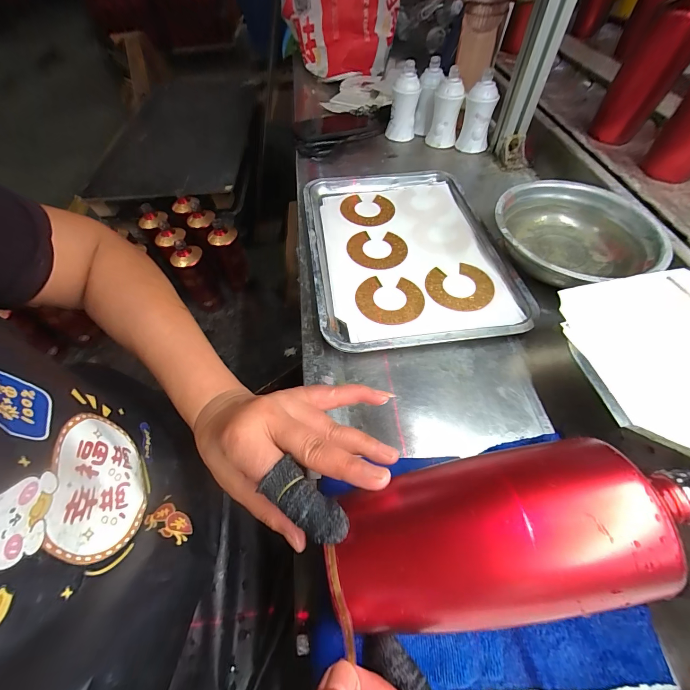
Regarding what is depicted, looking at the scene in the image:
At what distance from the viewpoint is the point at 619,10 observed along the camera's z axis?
101.6cm

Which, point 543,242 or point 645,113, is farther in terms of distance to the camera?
point 645,113

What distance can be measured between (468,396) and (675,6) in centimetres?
69.6

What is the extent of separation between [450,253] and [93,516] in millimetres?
460

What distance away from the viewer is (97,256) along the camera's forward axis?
29.0 centimetres

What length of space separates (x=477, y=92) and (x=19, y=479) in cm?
77.0

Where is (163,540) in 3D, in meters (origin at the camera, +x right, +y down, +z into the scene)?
(-0.117, 0.126, 0.208)

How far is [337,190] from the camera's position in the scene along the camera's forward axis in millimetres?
538

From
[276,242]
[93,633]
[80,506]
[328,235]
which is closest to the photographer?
[93,633]

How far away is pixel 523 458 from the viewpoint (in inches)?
7.47

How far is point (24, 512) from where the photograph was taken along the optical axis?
0.155 meters

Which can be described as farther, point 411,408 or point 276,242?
point 276,242

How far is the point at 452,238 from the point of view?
47.1cm

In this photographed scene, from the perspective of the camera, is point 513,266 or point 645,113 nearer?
point 513,266

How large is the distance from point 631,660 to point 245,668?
0.273 m

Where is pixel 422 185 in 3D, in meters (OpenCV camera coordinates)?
(0.132, -0.270, 0.547)

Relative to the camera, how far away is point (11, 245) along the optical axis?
0.227 metres

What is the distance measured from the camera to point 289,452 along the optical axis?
0.656ft

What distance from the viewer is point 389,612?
170mm

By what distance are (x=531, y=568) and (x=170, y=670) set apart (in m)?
0.233

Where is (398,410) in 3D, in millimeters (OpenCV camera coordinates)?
(54, 66, 326)

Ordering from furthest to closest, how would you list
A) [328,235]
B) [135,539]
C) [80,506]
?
[328,235] > [135,539] > [80,506]

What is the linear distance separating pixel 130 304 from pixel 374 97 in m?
0.796
